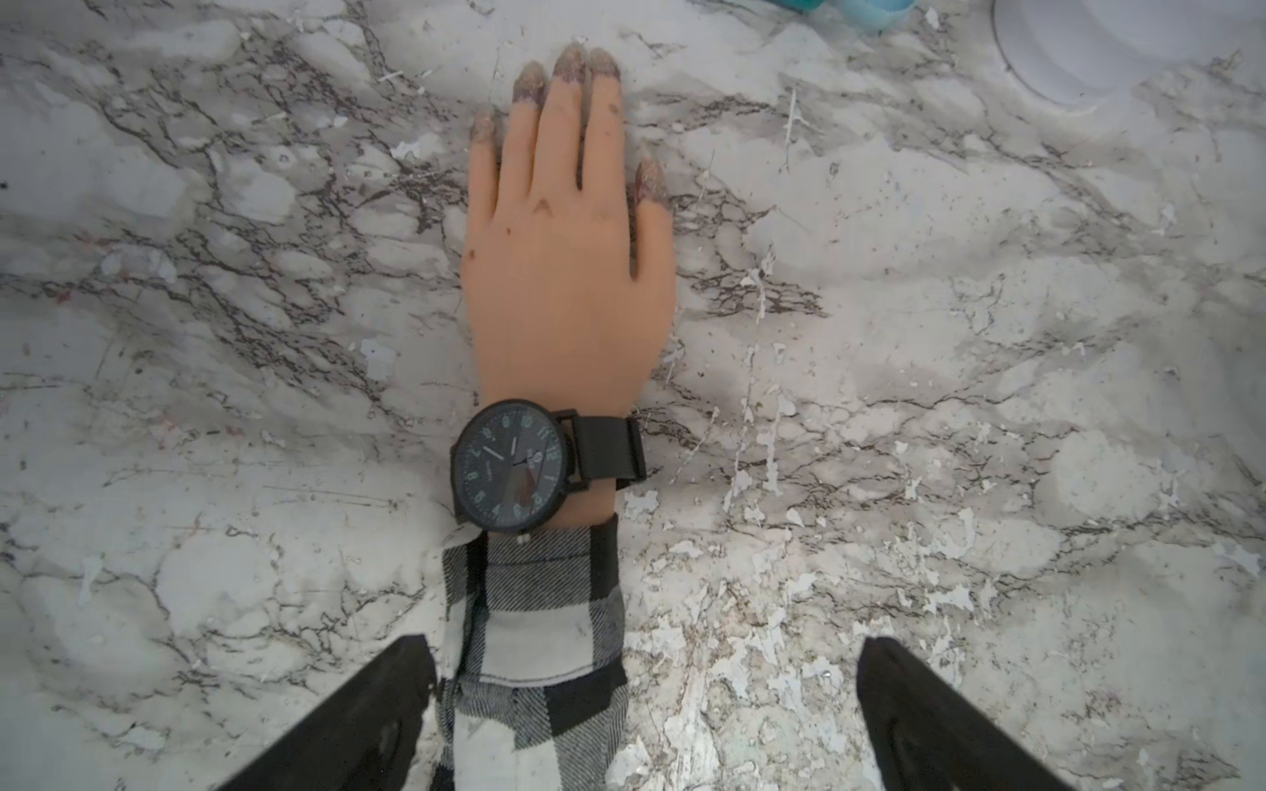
Q: How far back from the lens is the watch, in millimeters? Digits only.
A: 141
Q: How long would the watch be if I held it up to a ruler, in millimeters? Digits only.
A: 66
Q: What width must the gripper clear to close on the strap, in millimeters? Digits only.
A: 20
